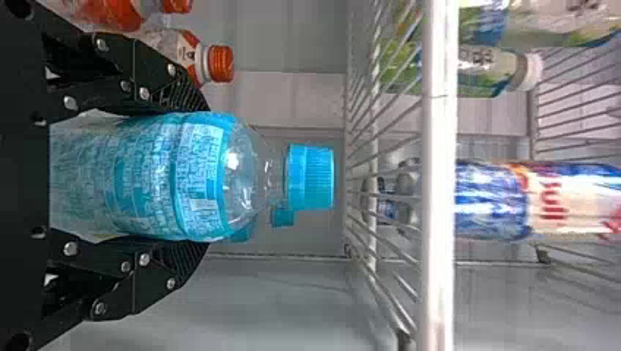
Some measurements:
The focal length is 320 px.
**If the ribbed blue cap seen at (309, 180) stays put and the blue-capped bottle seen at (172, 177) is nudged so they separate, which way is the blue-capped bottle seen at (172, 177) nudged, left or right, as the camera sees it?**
left

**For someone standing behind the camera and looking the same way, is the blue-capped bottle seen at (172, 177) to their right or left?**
left

